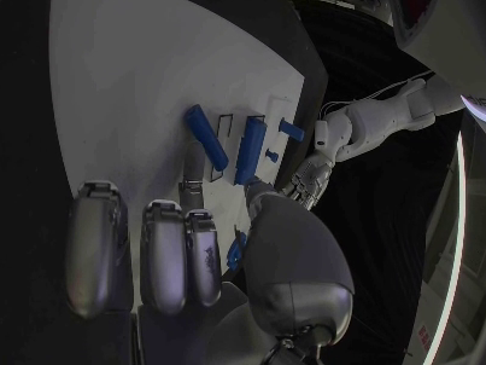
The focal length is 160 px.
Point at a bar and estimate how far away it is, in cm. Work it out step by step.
Location: (205, 137)
Endpoints: (189, 109), (222, 169)
Apparent span = sqrt((222 - 189)^2 + (169 - 109)^2) = 68 px
Actual span ≈ 5.4 cm
Distance from the camera = focal length * actual span / apparent span = 160 * 5.4 / 68 = 12.7 cm
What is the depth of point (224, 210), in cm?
24.2
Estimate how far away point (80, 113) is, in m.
0.07
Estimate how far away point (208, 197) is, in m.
0.20
